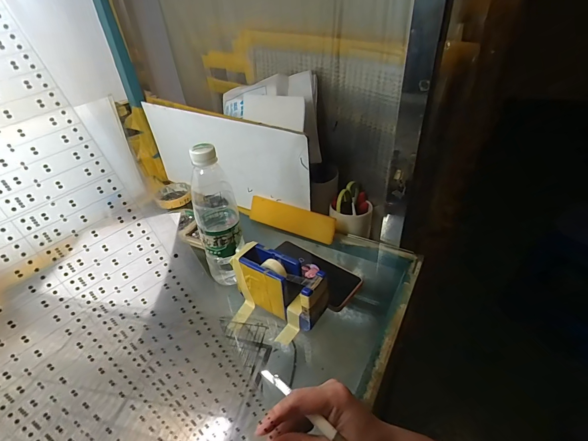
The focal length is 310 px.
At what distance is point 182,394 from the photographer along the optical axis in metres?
0.236

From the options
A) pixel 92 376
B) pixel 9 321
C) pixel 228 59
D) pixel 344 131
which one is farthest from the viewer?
pixel 228 59

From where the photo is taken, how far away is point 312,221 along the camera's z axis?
607 millimetres

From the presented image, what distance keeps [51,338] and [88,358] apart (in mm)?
25

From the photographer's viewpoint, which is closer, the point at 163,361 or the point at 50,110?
the point at 50,110

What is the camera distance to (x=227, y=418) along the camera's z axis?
10.06 inches

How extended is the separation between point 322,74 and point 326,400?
54.8cm

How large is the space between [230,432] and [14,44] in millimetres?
304

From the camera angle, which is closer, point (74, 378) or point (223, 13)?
point (74, 378)

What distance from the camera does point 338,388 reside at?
0.969 ft

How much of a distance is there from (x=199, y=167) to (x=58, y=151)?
8.93 inches

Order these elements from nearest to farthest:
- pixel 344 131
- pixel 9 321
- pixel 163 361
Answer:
1. pixel 9 321
2. pixel 163 361
3. pixel 344 131

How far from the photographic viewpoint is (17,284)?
0.180m

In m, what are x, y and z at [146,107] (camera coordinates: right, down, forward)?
(-0.331, -0.252, 0.703)

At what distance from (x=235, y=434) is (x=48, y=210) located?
219 millimetres

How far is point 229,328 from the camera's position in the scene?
451 millimetres

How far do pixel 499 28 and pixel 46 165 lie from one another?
0.940 m

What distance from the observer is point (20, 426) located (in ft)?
0.578

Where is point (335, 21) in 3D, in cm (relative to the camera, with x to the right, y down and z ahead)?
(7.1, -33.9, 53.5)

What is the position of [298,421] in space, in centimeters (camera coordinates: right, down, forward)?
(0.5, 18.4, 28.8)

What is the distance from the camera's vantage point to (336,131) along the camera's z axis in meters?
0.646

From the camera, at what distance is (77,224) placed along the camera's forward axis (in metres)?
0.196

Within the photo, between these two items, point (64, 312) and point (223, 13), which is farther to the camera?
point (223, 13)
